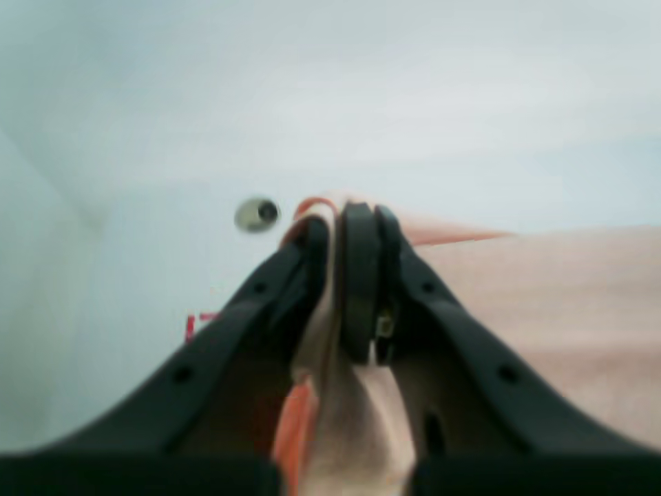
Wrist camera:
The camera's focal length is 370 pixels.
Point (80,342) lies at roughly 18.7 inches from the camera.
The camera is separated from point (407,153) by 24.4 inches.
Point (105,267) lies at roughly 21.3 inches from the camera.
